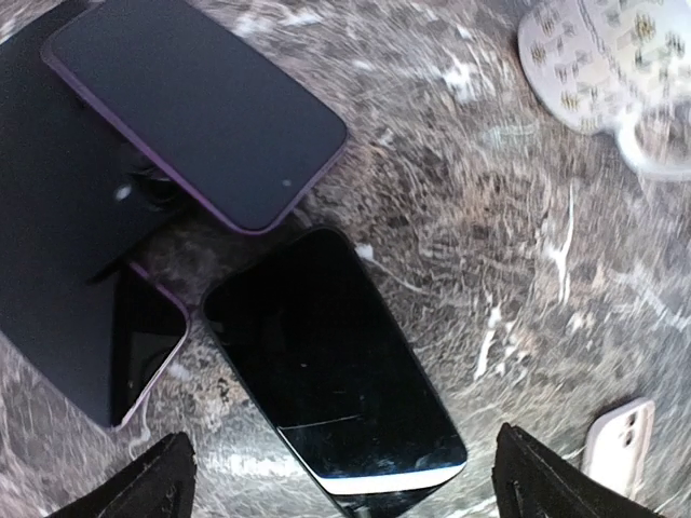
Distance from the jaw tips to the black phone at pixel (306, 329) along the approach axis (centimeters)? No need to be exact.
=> About 7 cm along the axis.
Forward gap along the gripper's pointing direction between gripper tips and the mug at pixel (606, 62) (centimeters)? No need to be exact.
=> I'd say 10 cm.
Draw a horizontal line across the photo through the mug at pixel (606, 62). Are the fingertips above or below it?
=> The fingertips appear below the mug at pixel (606, 62) in the photo.
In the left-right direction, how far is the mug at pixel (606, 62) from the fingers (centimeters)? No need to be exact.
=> Probably 13 cm to the right.
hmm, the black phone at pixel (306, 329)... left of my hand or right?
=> Left, as far as I can tell.
